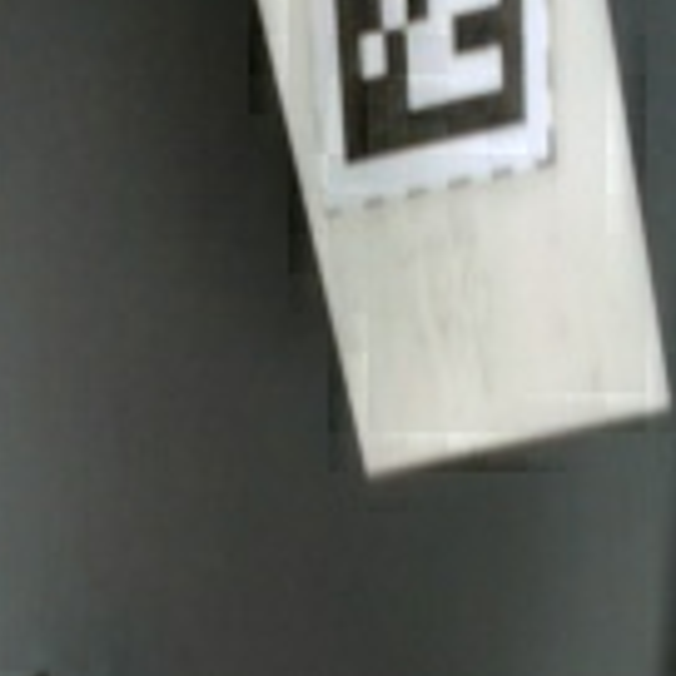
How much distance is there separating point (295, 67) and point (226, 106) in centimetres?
3.7

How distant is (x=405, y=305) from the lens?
0.087 metres

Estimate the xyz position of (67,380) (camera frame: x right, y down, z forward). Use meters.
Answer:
(-0.043, 0.004, 0.124)

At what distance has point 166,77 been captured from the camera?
117 millimetres

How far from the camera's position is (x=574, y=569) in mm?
133

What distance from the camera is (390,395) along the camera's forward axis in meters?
0.088

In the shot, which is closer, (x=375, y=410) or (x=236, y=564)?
(x=375, y=410)

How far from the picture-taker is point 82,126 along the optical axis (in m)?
0.118

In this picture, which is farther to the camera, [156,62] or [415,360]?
[156,62]

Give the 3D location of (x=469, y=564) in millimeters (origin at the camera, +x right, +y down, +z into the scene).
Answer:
(22, 21, 132)

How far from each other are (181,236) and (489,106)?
0.055 meters

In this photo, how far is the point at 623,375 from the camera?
89 millimetres

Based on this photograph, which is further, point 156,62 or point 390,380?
point 156,62

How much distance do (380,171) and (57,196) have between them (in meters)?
0.058

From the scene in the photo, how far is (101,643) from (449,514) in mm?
59

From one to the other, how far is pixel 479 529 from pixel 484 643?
0.039 feet

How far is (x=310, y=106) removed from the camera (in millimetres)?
84

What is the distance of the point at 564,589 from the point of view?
13.3cm

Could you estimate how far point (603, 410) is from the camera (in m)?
0.090

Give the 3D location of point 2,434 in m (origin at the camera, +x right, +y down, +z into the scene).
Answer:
(-0.053, 0.009, 0.124)
